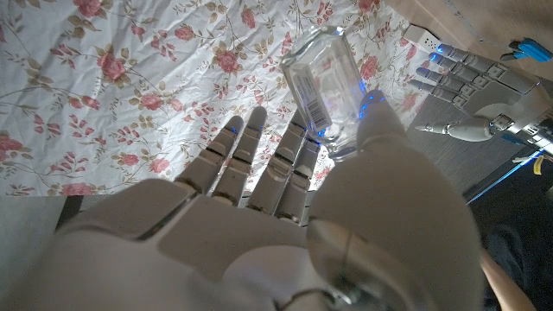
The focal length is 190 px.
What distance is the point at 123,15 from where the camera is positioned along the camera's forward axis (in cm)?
42.5

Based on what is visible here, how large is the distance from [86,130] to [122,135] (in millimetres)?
79

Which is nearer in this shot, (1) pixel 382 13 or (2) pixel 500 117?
(2) pixel 500 117

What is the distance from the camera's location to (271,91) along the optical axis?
26.19 inches

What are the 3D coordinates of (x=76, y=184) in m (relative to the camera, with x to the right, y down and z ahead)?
(-0.663, 0.067, 0.626)

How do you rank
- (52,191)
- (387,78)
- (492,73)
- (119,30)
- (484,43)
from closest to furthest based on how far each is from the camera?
(492,73) → (119,30) → (484,43) → (52,191) → (387,78)

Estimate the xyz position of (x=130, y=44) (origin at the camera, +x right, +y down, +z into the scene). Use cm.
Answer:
(-35.6, -25.9, 45.8)

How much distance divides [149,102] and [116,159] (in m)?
0.23

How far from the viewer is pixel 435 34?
0.71 metres

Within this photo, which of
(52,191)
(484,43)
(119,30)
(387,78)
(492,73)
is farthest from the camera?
(387,78)

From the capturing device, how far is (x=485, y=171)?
58.20 inches

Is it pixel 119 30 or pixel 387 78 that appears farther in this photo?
pixel 387 78

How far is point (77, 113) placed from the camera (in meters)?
0.51

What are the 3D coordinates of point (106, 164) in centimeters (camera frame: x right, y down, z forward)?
(-56.1, 0.8, 62.2)

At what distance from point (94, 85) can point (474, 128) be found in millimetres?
855

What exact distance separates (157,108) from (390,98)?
984 mm

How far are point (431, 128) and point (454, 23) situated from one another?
11.98 inches

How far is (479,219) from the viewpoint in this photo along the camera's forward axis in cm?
153.7

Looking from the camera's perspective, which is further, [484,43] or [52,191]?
[52,191]

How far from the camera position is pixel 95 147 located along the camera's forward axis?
58.0cm

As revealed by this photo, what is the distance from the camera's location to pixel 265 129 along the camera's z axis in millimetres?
741

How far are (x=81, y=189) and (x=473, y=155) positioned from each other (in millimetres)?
2364

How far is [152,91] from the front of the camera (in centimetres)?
53.1
